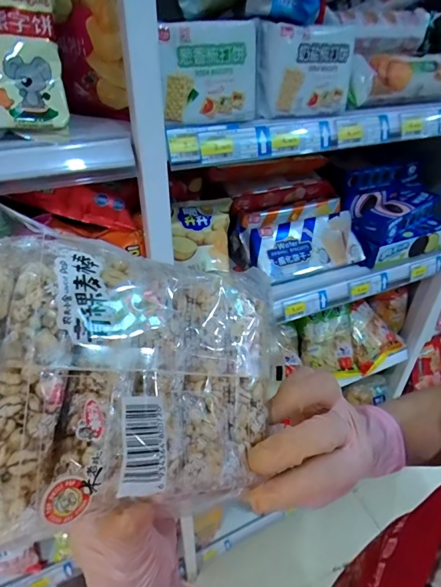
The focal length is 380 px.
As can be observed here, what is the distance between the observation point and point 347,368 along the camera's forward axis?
89.8 centimetres

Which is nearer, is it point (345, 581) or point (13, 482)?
point (13, 482)

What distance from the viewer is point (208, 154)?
18.03 inches

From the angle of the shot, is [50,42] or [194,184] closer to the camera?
[50,42]

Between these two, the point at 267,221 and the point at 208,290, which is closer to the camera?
the point at 208,290

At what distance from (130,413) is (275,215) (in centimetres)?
62.7

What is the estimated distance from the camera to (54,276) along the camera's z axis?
0.510 feet

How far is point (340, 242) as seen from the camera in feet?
2.407

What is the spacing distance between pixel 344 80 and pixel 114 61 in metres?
0.287

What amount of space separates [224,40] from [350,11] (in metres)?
0.287

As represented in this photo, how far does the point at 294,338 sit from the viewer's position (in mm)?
874

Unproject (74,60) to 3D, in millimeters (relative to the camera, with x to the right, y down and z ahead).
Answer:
(-167, -267, 436)

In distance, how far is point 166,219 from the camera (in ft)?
1.576

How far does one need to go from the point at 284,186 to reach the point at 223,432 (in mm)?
641

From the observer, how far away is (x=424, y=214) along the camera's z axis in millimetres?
813

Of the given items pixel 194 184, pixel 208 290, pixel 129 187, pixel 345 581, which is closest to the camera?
pixel 208 290

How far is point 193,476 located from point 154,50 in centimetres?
38.4

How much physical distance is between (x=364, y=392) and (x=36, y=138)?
95.6 cm

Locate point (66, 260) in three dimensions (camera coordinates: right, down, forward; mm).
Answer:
(-65, -14, 162)

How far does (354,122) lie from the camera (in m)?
0.531

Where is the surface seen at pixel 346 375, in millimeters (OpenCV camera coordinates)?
(296, 191, 892)

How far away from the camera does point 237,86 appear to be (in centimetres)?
44.0

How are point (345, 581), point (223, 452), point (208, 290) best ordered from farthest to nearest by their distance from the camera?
1. point (345, 581)
2. point (208, 290)
3. point (223, 452)
